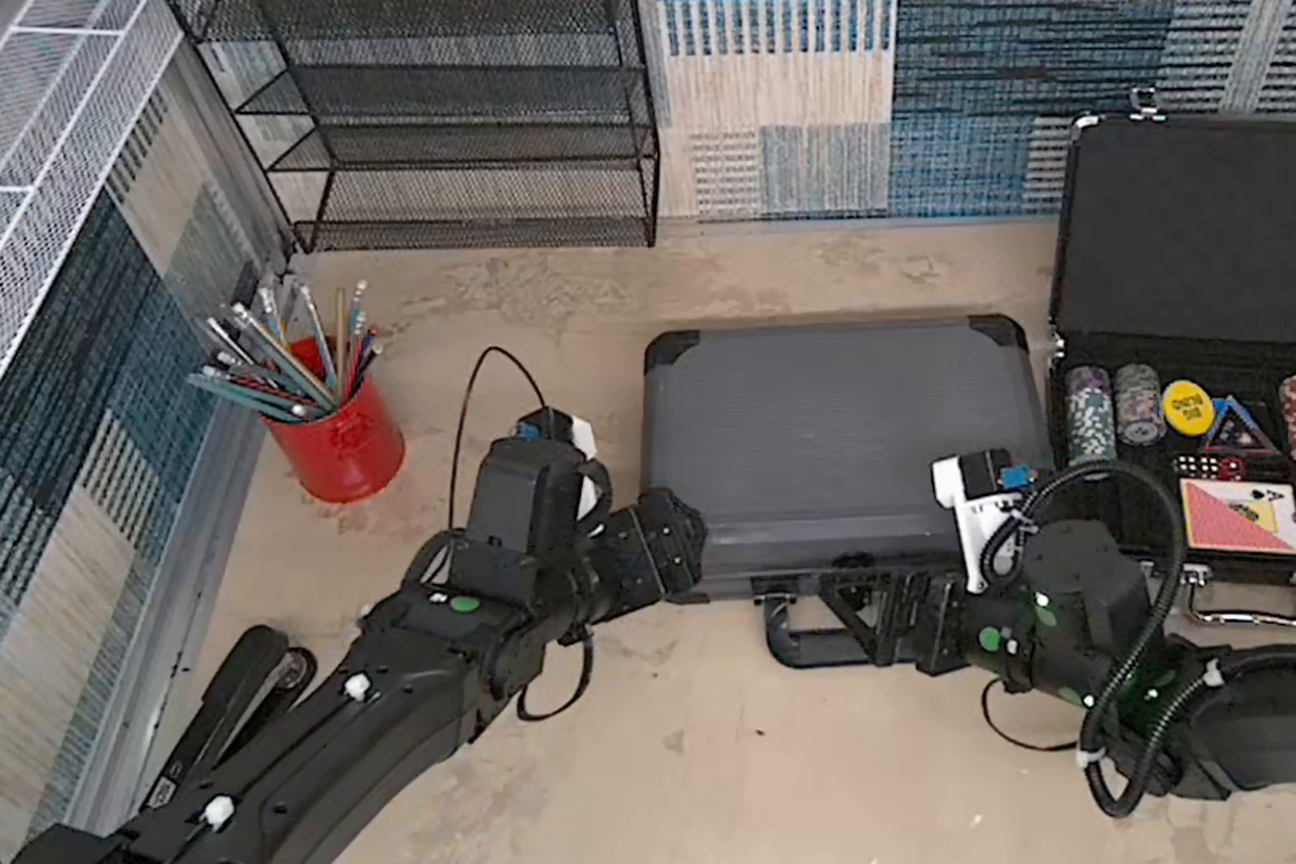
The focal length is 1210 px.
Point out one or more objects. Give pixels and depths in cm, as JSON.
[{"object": "black poker set case", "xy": [1244, 290], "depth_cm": 105.9}, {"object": "red metal pencil bucket", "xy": [349, 452], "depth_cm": 97.8}, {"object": "pink playing card deck", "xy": [1255, 516], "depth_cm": 98.3}, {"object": "grey poker chip stack", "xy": [1135, 387], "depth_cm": 105.0}, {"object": "yellow dealer button", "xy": [1188, 408], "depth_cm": 105.3}, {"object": "black mesh shelf rack", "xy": [427, 56], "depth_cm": 110.9}]
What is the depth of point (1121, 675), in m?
0.69
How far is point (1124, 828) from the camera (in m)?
0.86
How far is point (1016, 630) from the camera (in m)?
0.77
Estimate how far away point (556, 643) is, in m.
0.76
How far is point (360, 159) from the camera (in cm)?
117.4
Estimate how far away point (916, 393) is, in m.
0.95
